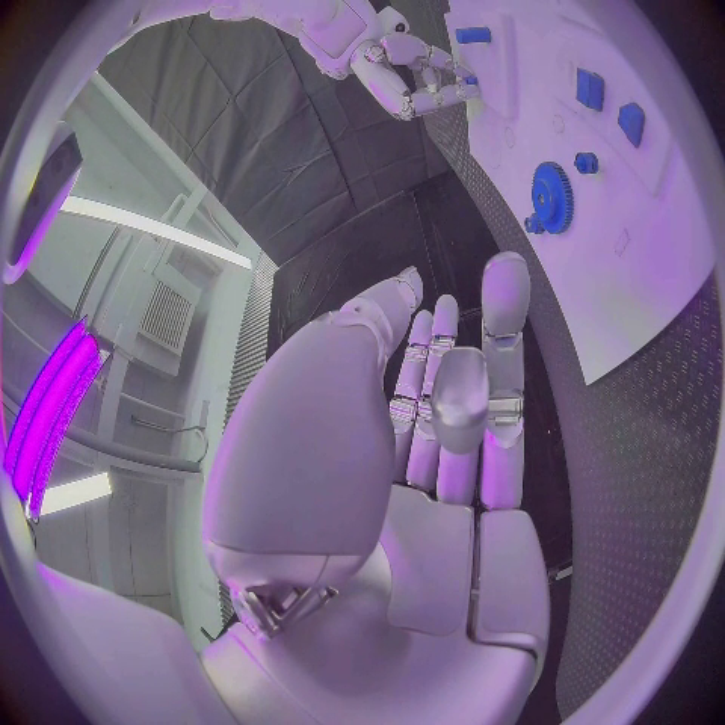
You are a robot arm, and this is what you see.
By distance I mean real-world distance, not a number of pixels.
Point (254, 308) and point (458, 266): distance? 1353 millimetres.
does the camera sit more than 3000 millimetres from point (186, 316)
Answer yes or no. No.
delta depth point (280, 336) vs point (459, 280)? 385 millimetres.
